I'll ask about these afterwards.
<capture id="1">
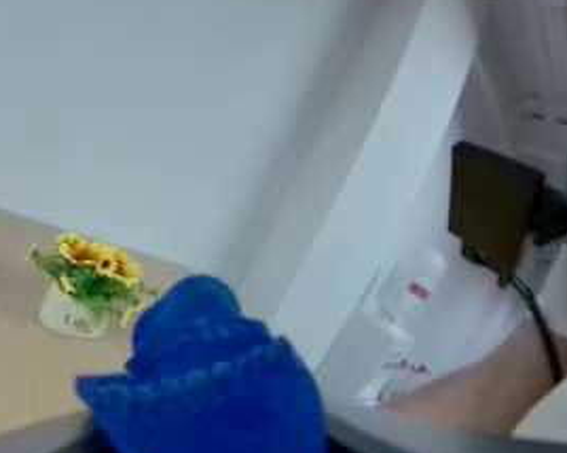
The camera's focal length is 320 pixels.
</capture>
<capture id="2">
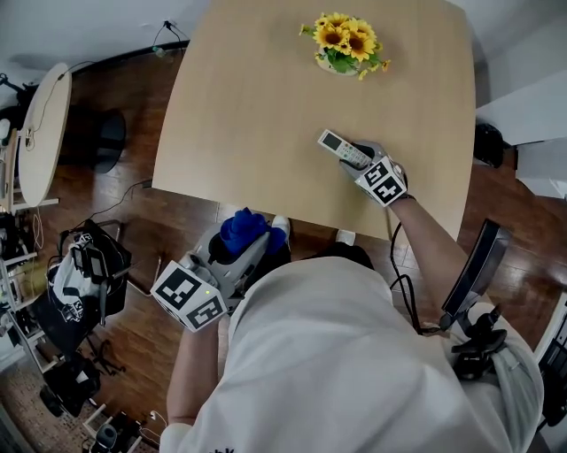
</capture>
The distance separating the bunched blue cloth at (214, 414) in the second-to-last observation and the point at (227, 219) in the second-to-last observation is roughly one hundred sixteen centimetres.
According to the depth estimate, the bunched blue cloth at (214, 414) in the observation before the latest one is six centimetres from the camera.
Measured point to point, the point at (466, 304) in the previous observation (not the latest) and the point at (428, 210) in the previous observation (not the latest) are one hundred sixty centimetres apart.
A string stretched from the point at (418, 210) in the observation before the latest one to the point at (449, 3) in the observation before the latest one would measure one hundred eighteen centimetres.
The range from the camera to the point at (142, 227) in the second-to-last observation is one hundred centimetres.
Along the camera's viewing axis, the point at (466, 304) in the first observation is three hundred thirteen centimetres out.
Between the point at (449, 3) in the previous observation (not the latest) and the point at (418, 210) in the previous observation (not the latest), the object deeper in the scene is the point at (418, 210) in the previous observation (not the latest).
